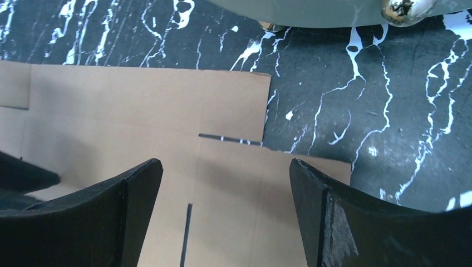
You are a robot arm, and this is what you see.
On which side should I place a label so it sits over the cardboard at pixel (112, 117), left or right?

left

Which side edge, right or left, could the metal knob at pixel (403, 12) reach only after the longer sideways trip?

left

